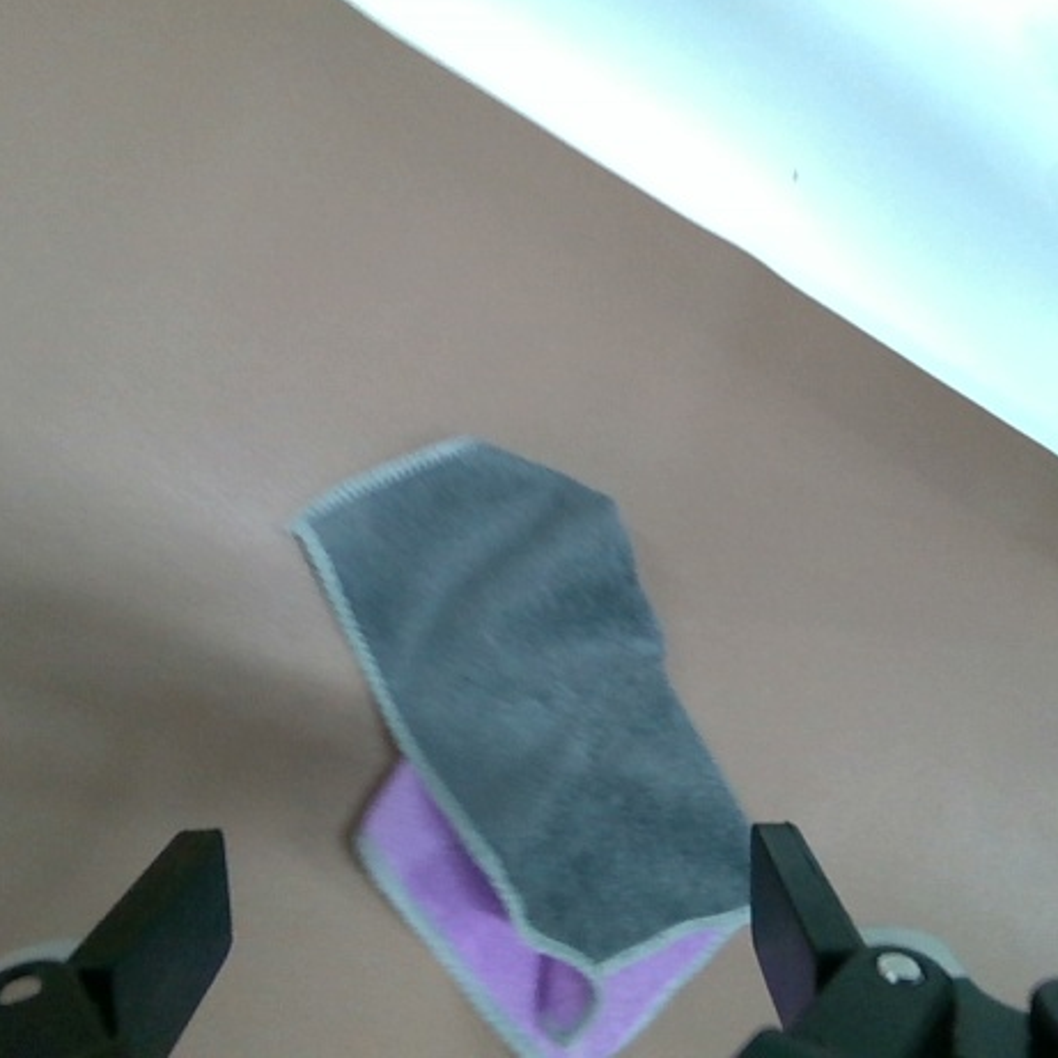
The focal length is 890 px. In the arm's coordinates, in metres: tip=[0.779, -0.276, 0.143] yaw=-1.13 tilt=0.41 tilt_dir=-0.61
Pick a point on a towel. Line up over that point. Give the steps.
Towel: pixel (554, 834)
Going straight down, the gripper lands at: (362, 722)
Offset right in the image ~ 0.064 m
Offset up in the image ~ -0.041 m
Image right, in the arm's axes = (cos(yaw), sin(yaw)) = (cos(-1.13), sin(-1.13)) = (0.427, -0.904)
Image up, in the arm's axes = (-sin(yaw), cos(yaw)) = (0.904, 0.427)
Move = offset right * image right + offset up * image up = 0.064 * (0.427, -0.904) + (-0.041) * (0.904, 0.427) = (-0.010, -0.075) m
Goal = tip + move = (0.779, -0.276) + (-0.010, -0.075) = (0.769, -0.351) m
Length of the move = sqrt((-0.010)**2 + (-0.075)**2) = 0.076 m
Lined up before moving (within 0.02 m)? 0.076 >= 0.02, so no
